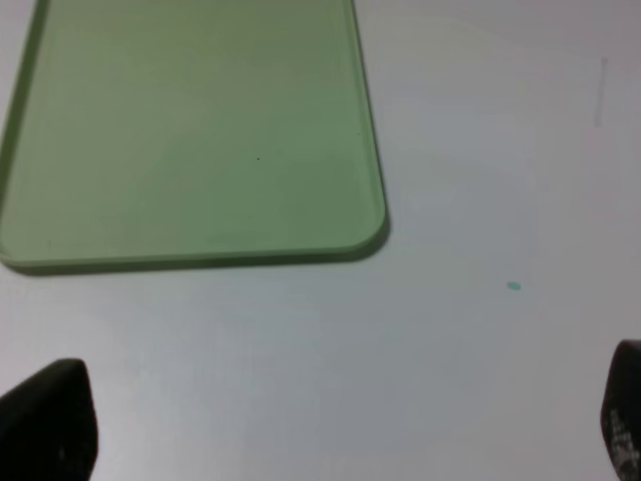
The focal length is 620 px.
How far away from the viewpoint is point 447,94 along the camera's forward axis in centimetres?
47.2

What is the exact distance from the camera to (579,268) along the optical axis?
1.289 ft

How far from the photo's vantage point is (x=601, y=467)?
1.078 ft

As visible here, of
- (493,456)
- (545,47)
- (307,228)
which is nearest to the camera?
(493,456)

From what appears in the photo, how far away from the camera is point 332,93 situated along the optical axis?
46.6 cm

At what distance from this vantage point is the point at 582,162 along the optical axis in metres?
0.439

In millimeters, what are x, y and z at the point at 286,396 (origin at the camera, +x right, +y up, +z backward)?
(-19, -87, -344)

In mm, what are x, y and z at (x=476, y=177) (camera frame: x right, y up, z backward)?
(108, 43, -430)

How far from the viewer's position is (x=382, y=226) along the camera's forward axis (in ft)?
1.326

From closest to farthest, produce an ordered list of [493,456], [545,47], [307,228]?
1. [493,456]
2. [307,228]
3. [545,47]

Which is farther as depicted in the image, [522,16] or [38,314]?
[522,16]

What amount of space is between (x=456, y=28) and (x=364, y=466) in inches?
14.09

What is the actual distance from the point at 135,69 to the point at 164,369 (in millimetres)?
242

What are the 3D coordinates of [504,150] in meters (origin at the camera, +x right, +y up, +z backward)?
(0.131, 0.064, -0.444)

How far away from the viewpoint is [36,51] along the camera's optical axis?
1.577 feet

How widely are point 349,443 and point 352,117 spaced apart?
23.3 centimetres

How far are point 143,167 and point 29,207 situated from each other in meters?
0.076

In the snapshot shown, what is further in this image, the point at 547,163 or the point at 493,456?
the point at 547,163

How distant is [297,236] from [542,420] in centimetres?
17.8

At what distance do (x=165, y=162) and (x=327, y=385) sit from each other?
0.626 feet

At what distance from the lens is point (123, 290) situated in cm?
37.6

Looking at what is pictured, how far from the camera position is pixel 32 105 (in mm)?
451

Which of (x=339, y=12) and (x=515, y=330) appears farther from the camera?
(x=339, y=12)
